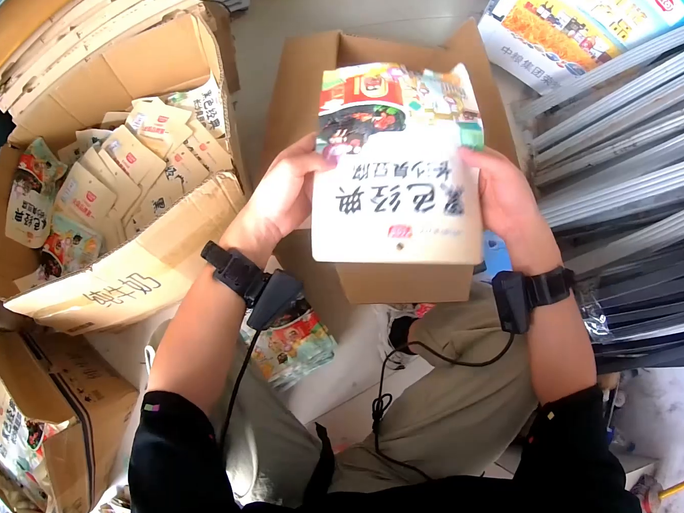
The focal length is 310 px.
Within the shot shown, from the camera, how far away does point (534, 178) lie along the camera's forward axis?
3.110 ft

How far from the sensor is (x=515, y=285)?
0.934 feet

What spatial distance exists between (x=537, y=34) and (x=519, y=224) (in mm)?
1116

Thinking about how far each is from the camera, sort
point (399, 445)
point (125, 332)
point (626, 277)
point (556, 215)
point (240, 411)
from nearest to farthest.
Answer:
point (240, 411) < point (399, 445) < point (626, 277) < point (125, 332) < point (556, 215)

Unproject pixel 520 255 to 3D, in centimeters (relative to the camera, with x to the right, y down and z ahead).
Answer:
(19.4, -0.1, 30.0)

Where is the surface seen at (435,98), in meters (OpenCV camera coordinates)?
(0.105, -0.184, 0.314)

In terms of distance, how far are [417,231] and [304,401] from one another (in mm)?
619

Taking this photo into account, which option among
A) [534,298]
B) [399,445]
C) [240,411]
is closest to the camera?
[534,298]

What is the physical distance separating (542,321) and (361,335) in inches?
21.88

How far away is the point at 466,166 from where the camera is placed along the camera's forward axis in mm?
305

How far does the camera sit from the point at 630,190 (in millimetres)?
584

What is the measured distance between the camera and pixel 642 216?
1.840 ft

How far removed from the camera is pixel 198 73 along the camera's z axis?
2.008 feet

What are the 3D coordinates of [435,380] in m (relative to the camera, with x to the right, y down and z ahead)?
(0.148, 0.200, 0.455)

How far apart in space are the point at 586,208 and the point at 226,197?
0.948 m

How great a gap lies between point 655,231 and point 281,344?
38.72 inches

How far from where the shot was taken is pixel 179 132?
24.16 inches

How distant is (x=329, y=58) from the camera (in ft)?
2.019

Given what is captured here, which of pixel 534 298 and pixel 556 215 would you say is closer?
pixel 534 298

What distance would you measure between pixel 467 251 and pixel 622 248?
0.601 meters

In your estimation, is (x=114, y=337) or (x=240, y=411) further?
(x=114, y=337)

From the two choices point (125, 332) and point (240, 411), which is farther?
point (125, 332)

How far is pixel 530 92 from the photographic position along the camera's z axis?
3.621 feet
